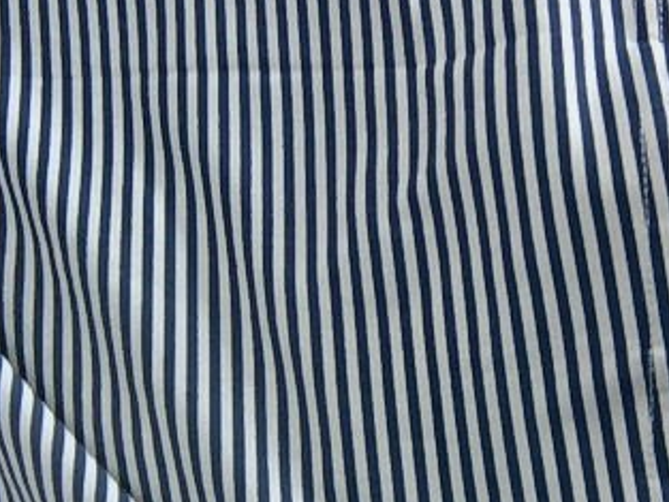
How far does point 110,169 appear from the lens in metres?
0.286

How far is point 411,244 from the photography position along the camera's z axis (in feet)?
0.879

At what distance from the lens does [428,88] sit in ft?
0.902

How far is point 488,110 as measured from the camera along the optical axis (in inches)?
10.46

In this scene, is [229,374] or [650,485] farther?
[229,374]

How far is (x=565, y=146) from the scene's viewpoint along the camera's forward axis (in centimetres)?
25.7

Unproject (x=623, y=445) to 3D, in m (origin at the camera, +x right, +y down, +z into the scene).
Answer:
(0.073, 0.049, 0.248)

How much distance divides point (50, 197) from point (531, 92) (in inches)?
5.43

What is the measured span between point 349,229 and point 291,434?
0.190ft

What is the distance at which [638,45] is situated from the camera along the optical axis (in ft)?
0.865

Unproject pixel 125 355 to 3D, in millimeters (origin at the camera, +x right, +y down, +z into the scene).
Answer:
(-58, 29, 275)

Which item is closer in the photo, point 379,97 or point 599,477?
point 599,477

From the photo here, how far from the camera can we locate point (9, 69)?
294 millimetres

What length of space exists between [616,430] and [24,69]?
0.644 feet

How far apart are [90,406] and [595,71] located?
6.53 inches

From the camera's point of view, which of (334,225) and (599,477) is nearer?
(599,477)

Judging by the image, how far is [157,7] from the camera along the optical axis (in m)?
0.293

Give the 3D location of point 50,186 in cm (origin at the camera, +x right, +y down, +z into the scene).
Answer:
(-8.1, -1.8, 28.4)

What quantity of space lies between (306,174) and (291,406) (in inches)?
2.54

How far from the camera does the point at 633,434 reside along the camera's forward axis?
0.248m

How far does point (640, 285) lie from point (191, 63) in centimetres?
14.1
